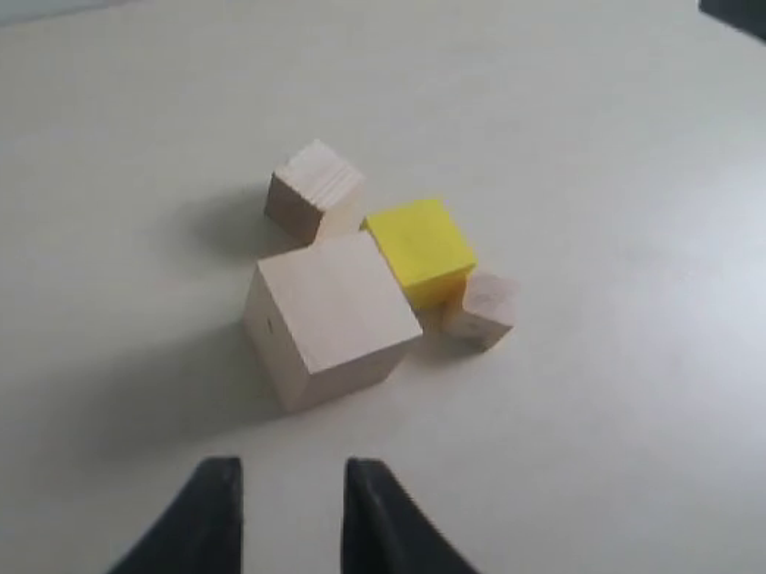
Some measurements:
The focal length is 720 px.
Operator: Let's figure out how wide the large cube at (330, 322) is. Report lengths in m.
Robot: It measures about 0.104 m.
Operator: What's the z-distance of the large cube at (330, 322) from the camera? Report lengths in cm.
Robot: Around 43.0 cm.
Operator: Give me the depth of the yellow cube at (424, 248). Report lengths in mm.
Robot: Its depth is about 490 mm.
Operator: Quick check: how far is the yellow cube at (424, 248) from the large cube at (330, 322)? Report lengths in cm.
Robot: 10.3 cm
